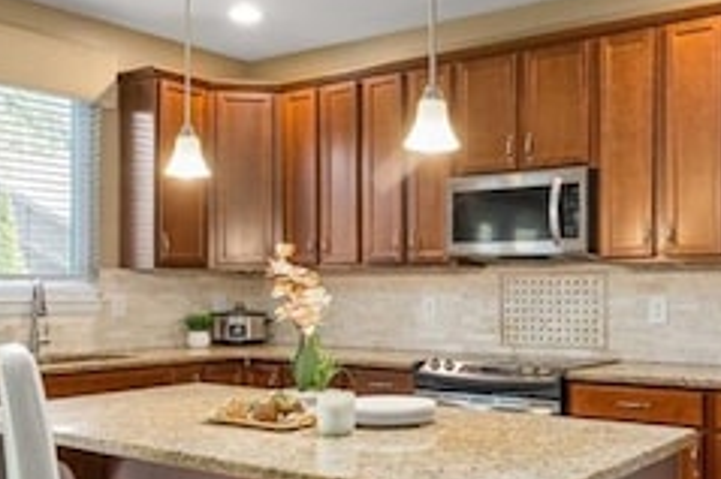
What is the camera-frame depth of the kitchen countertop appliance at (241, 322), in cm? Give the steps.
Edge pixels: (210, 321), (272, 321)
True size parallel to the image plane: about 38.8 cm
Size in pixels = 272 - 210 = 62 px
Focal length: about 880 px
Distance from the camera = focal length * true size / size in pixels = 880 * 38.8 / 62 = 550.7 cm
